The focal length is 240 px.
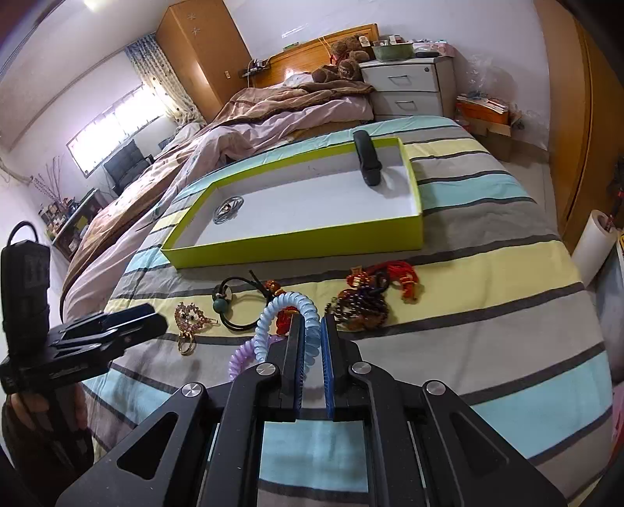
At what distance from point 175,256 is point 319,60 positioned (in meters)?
1.89

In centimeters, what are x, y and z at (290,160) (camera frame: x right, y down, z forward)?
(-2.6, -13.4, 29.7)

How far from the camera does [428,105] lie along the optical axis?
85.2 centimetres

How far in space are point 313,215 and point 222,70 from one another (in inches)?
97.12

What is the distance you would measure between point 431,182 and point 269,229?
0.18 metres

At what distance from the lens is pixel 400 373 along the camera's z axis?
0.12m

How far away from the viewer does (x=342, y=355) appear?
0.09 metres

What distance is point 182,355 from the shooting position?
181 millimetres

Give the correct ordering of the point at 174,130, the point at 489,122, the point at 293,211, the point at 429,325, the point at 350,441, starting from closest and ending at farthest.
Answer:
the point at 350,441 < the point at 429,325 < the point at 293,211 < the point at 489,122 < the point at 174,130

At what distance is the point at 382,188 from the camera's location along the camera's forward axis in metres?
0.23

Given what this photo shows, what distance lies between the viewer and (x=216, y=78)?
168.8cm

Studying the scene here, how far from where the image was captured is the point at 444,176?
0.708ft

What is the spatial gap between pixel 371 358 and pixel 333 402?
74mm

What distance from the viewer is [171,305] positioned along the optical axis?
0.23 metres

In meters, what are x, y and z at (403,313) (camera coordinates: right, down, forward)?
(0.060, 0.033, 0.144)

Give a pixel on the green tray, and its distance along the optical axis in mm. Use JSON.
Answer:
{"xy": [296, 244], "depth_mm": 192}

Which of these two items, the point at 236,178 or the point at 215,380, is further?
the point at 236,178

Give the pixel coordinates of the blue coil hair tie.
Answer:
(287, 307)

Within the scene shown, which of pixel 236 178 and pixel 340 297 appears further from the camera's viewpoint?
pixel 236 178
